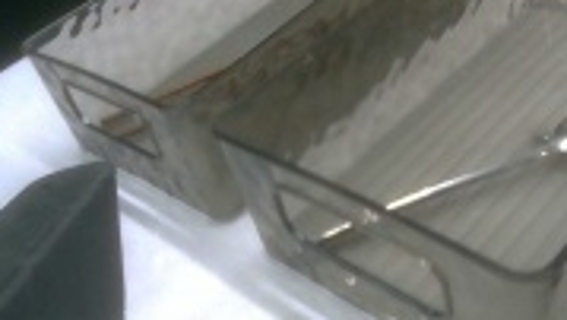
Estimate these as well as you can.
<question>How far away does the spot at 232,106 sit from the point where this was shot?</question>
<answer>29.5 cm</answer>
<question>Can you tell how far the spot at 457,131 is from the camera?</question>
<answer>36.2 cm</answer>
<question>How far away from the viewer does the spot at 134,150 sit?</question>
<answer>37.7 cm</answer>
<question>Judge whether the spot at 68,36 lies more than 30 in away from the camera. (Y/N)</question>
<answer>N</answer>
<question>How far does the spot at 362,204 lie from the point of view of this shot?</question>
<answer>23.2 cm</answer>
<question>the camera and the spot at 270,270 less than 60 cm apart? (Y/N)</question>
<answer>Y</answer>
